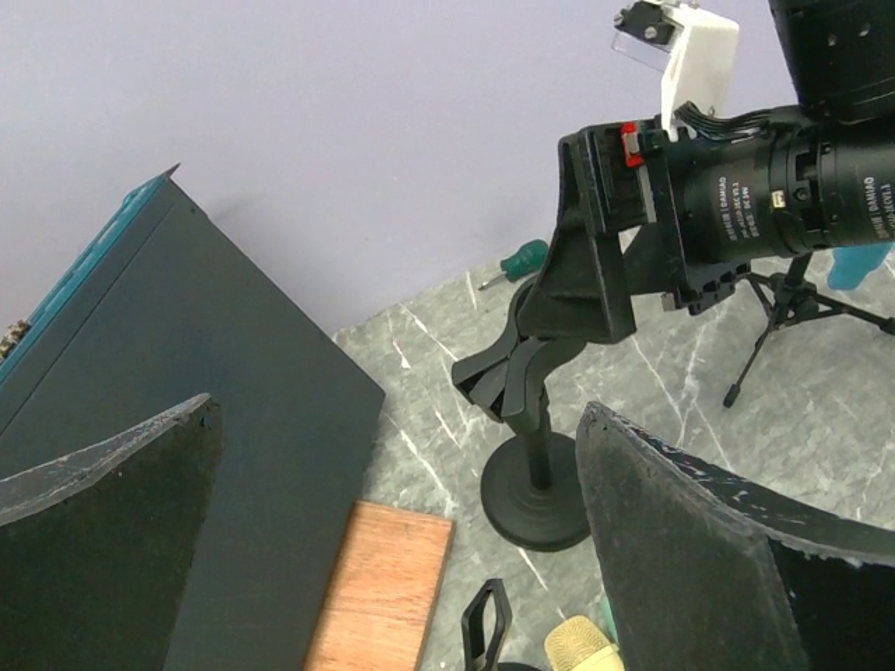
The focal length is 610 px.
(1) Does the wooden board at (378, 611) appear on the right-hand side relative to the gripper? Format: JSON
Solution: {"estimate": false}
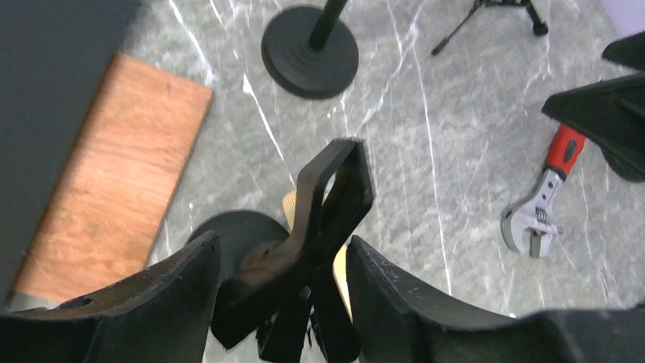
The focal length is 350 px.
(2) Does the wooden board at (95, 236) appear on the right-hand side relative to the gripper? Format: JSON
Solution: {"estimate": false}
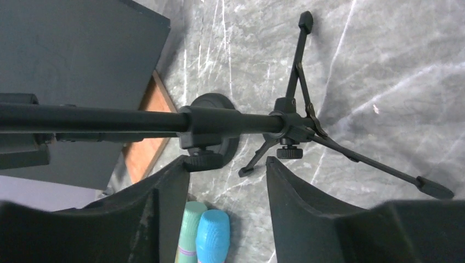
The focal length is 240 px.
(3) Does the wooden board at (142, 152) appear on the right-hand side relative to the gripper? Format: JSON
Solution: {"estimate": false}
